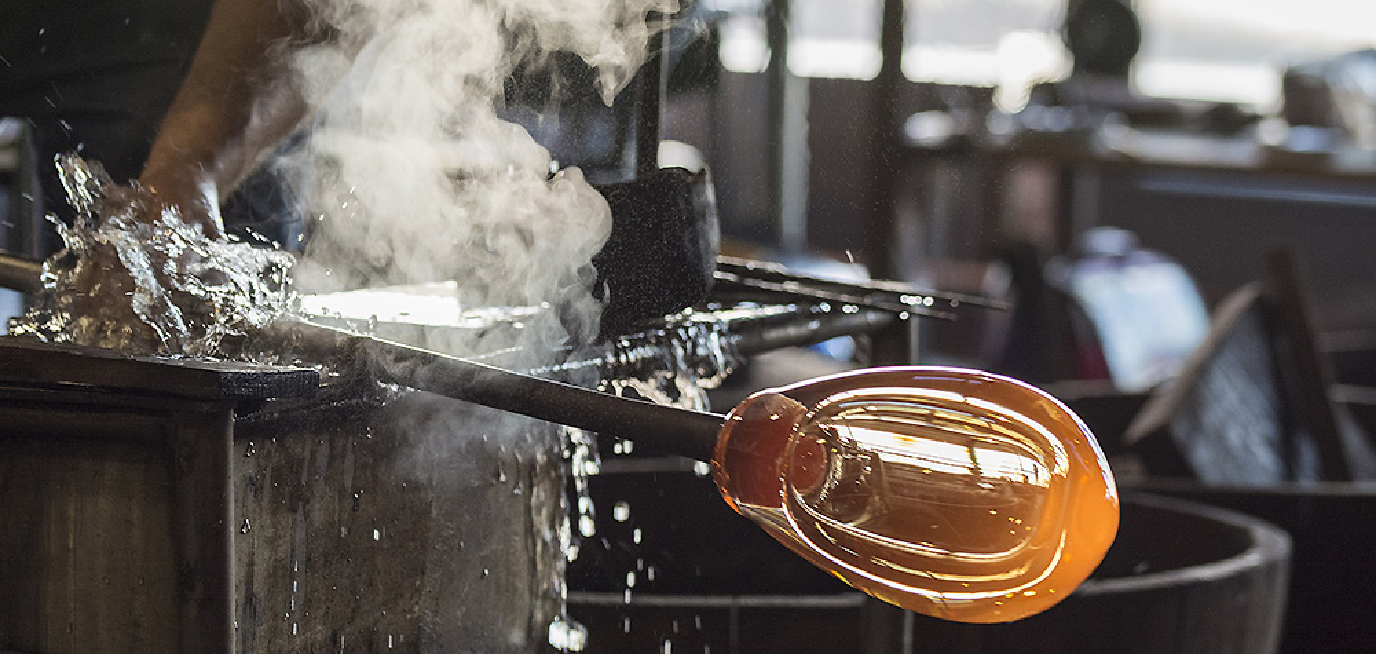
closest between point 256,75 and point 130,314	point 130,314
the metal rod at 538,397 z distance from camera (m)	1.25
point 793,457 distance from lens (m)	1.18
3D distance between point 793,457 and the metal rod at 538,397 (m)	0.18
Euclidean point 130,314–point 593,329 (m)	0.34
